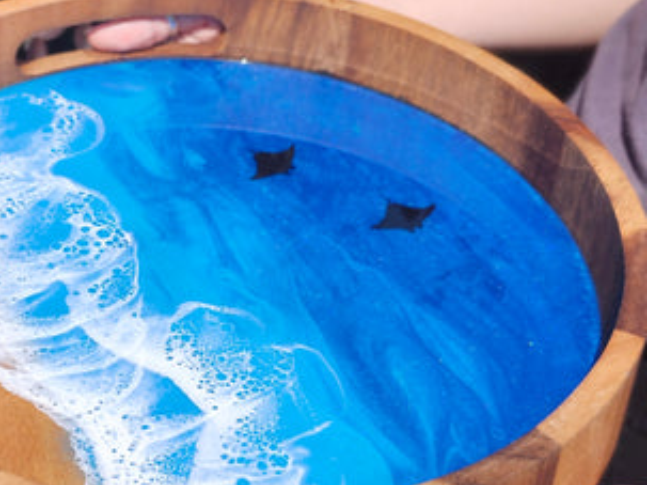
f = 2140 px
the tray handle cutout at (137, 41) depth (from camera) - 1.02 m
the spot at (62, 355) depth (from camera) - 0.86 m
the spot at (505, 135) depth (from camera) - 0.97 m
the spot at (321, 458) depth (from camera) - 0.82 m
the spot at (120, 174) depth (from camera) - 0.96 m
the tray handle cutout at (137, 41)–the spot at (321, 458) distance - 0.27 m
